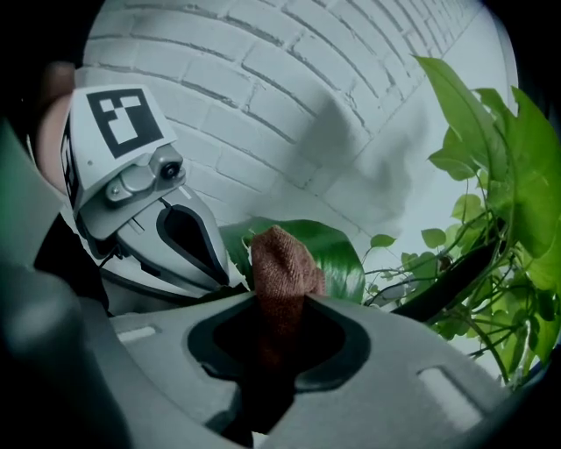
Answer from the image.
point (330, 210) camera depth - 36.7cm
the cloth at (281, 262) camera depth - 9.2cm
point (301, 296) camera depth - 9.1cm
